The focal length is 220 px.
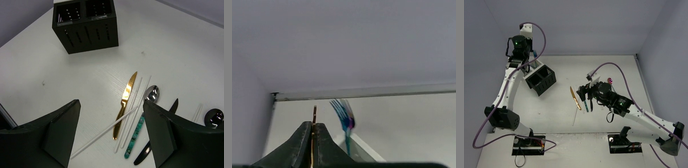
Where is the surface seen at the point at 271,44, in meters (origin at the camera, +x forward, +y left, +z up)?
(0.507, 0.168, 0.090)

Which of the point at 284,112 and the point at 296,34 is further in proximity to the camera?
the point at 284,112

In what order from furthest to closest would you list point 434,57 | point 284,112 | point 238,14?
point 284,112 → point 434,57 → point 238,14

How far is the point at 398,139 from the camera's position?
524mm

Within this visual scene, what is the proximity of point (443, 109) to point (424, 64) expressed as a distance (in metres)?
0.115

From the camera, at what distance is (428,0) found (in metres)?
0.403

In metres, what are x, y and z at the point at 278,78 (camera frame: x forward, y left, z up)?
(0.614, 0.184, 0.017)

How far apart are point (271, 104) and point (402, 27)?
0.442 meters

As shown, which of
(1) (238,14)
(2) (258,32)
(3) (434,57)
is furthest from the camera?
(3) (434,57)

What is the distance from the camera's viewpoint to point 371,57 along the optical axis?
0.530 metres

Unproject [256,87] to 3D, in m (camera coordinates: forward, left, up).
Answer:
(0.612, 0.247, -0.009)

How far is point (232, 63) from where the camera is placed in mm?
513

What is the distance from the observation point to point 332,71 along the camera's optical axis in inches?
22.75

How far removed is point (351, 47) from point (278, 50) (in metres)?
0.172

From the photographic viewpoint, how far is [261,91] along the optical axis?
63.1 cm

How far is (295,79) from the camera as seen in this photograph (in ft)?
2.028

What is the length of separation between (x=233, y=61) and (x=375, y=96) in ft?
1.216

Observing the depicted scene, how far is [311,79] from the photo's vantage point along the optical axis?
24.08 inches

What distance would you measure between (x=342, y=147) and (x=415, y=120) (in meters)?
0.223

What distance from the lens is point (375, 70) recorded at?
1.855 ft

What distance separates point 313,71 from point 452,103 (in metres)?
0.346

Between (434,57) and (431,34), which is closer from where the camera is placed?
(431,34)

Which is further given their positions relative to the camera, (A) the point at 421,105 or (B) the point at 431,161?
(A) the point at 421,105
